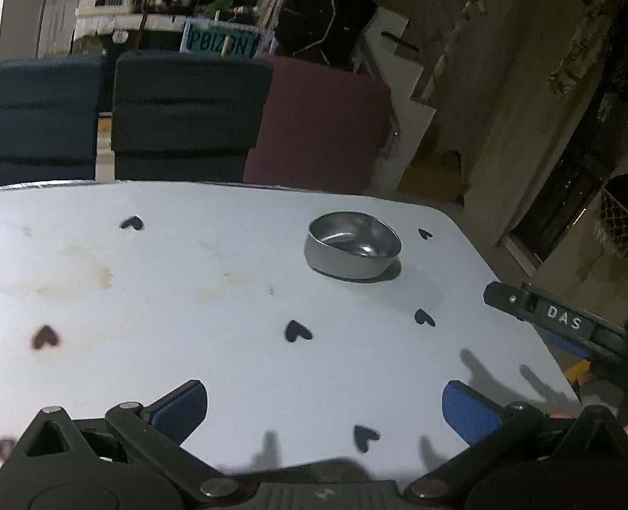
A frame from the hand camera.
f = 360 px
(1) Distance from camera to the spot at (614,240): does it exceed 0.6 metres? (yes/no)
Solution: yes
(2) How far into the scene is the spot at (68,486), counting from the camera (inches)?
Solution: Looks like 1.7 inches.
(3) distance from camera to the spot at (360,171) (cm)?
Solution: It's about 206.6 centimetres away.
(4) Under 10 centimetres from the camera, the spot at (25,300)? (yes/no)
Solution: no
